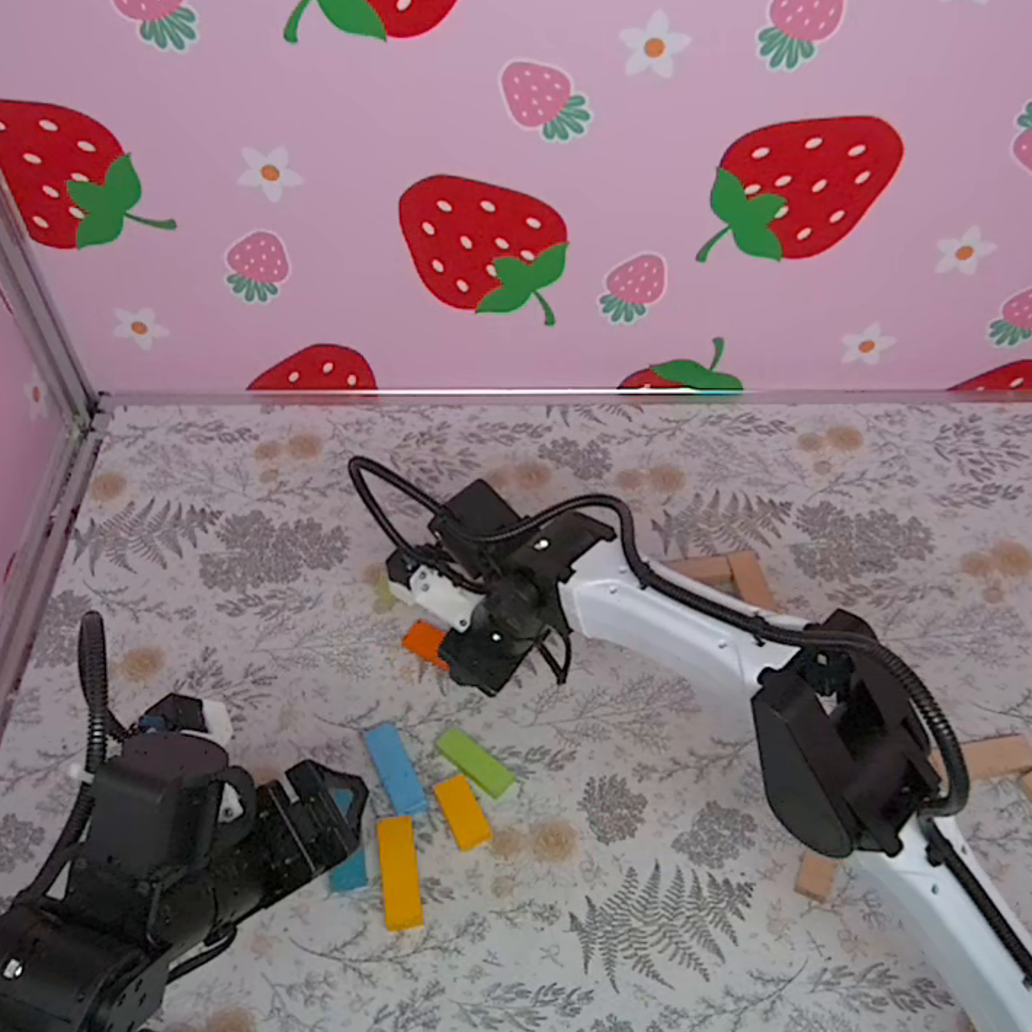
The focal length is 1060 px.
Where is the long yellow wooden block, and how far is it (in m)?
(397, 839), 0.898 m
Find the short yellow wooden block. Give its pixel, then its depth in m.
(471, 827), 0.904 m
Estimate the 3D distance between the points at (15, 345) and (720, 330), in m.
0.779
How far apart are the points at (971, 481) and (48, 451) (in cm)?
104.2
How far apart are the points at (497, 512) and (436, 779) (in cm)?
26.4
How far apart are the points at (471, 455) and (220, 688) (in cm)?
36.9
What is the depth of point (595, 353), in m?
1.224
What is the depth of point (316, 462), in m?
1.179
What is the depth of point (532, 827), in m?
0.912
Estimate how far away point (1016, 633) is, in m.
1.035
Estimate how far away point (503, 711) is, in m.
0.978
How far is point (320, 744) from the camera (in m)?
0.960
